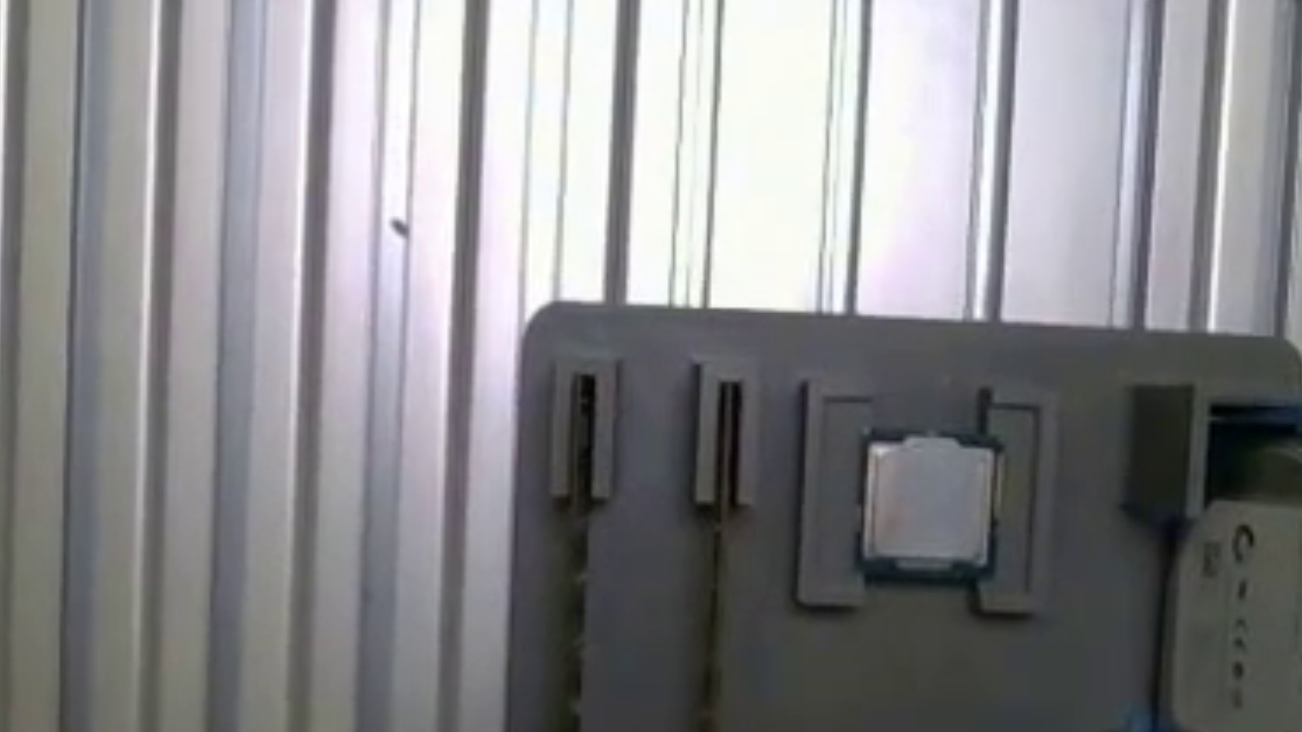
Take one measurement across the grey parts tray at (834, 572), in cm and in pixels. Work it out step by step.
Actual size ≈ 16.9 cm
Edges: (511, 674), (1144, 702)
Size in the image = √((1144 − 511)² + (702 − 674)²) = 634 px
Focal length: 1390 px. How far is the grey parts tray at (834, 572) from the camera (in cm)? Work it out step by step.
Depth = focal length × actual size ÷ size in the image = 1390 × 16.9 ÷ 634 = 37.1 cm
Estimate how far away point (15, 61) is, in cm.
36.3
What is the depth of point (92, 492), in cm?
36.8
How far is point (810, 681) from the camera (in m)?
0.37
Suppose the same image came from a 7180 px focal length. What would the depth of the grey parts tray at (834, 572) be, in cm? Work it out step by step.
Depth = focal length × actual size ÷ size in the image = 7180 × 16.9 ÷ 634 = 191.4 cm
